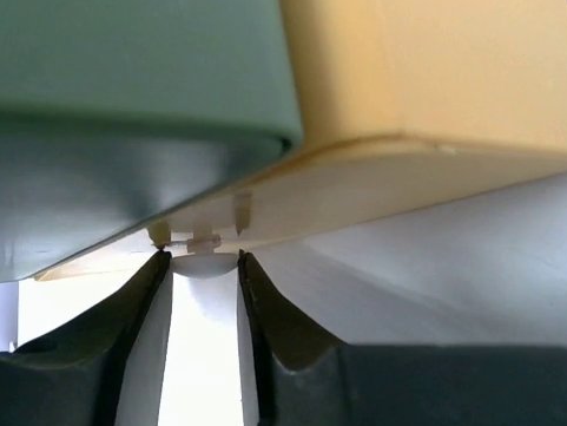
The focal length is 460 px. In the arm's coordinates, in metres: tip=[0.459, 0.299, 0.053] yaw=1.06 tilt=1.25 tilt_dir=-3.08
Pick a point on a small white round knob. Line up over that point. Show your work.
Small white round knob: at (204, 264)
Spot straight below the gripper: (289, 260)
Error right in the picture: about 0.009 m (as if seen from straight overhead; perspective puts the point's pixel left of the landing spot)
Error up in the picture: about 0.000 m
Picture right, in the arm's axes = (cos(yaw), sin(yaw)) = (cos(1.06), sin(1.06)) = (0.489, 0.872)
Picture up, in the arm's axes = (-sin(yaw), cos(yaw)) = (-0.872, 0.489)
Move = error right * picture right + error up * picture up = 0.009 * (0.489, 0.872) + 0.000 * (-0.872, 0.489) = (0.004, 0.008) m
New position = tip + move = (0.459, 0.299) + (0.004, 0.008) = (0.463, 0.307) m
Length of the move = sqrt(0.004^2 + 0.008^2) = 0.009 m
Lined up to begin with (within 0.02 m)? 0.009 < 0.02, so yes
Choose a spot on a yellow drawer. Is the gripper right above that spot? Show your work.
Yellow drawer: at (437, 40)
Spot straight below the gripper: (289, 260)
Error right in the picture: about 0.094 m
Error up in the picture: about 0.037 m
Picture right, in the arm's axes = (cos(yaw), sin(yaw)) = (cos(1.06), sin(1.06)) = (0.489, 0.872)
Picture up, in the arm's axes = (-sin(yaw), cos(yaw)) = (-0.872, 0.489)
Move = error right * picture right + error up * picture up = 0.094 * (0.489, 0.872) + 0.037 * (-0.872, 0.489) = (0.014, 0.100) m
New position = tip + move = (0.459, 0.299) + (0.014, 0.100) = (0.473, 0.399) m
Length of the move = sqrt(0.014^2 + 0.100^2) = 0.101 m
Lined up (within 0.02 m)? 0.101 >= 0.02, so no
